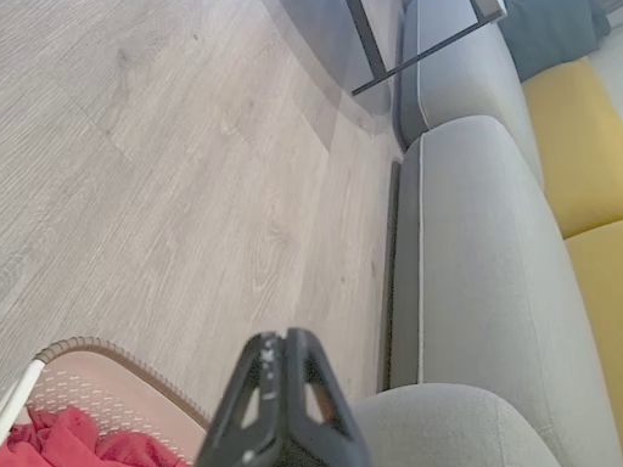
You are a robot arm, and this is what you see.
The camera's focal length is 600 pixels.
Find the difference in distance from the camera, pixel [506, 93] versus pixel [523, 353].
A: 1.05 metres
B: 0.58 metres
C: 0.33 metres
A
Distance of pixel [127, 361] from the lens?
A: 0.73 metres
B: 0.49 metres
B
Which one is deeper in the image, pixel [254, 69] or pixel [375, 101]?
A: pixel [375, 101]
B: pixel [254, 69]
A
I'd like the distance from the camera to pixel [220, 26].
A: 2.46 metres
B: 1.21 metres
C: 0.59 metres
B
